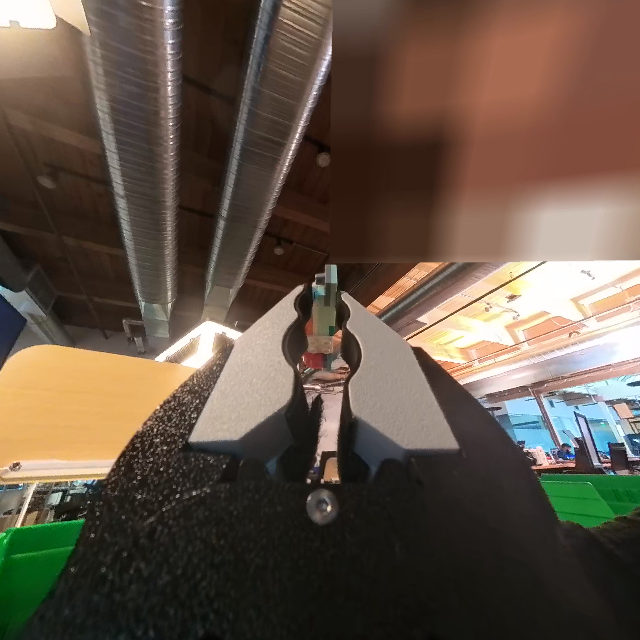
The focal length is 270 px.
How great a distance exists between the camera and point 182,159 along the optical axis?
7.906 feet

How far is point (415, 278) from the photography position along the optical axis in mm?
4209

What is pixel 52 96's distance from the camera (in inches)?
77.43

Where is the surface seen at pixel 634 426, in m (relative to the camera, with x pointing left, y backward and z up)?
(-5.288, -4.515, -1.785)

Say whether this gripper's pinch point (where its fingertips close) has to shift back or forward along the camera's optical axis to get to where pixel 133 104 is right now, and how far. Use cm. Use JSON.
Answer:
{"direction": "forward", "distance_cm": 136.0}

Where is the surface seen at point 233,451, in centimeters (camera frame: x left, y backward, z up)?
(2.0, -6.3, -3.1)

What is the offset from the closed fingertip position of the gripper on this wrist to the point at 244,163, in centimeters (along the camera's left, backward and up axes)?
(54.8, -178.9, 111.4)

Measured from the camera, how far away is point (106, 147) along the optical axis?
1.714 metres

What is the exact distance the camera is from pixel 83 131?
2083 mm

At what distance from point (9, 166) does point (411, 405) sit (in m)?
3.860

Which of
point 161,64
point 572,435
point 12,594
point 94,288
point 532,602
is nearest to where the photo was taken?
point 532,602

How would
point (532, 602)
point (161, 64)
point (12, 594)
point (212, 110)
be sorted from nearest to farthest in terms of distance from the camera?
point (532, 602)
point (12, 594)
point (161, 64)
point (212, 110)

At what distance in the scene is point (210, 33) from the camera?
179.1 cm

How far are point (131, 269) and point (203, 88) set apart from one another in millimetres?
1770

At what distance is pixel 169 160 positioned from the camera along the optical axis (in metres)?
1.824

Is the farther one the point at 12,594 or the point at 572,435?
the point at 572,435

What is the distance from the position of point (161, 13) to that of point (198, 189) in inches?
64.28

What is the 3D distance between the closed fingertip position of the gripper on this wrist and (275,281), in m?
3.763

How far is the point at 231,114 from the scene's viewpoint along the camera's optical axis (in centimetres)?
220.0

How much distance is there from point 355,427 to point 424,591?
0.108ft

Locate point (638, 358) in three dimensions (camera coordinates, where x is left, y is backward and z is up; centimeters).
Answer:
(-563.2, -474.3, -68.6)

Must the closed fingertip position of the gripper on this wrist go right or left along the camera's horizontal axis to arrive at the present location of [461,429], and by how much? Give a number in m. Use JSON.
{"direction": "right", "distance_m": 0.035}

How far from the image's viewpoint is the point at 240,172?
1993 millimetres

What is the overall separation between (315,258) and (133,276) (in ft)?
7.096

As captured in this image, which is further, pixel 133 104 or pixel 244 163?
pixel 244 163

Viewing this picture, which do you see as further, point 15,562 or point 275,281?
point 275,281

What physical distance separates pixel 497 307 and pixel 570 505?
5308mm
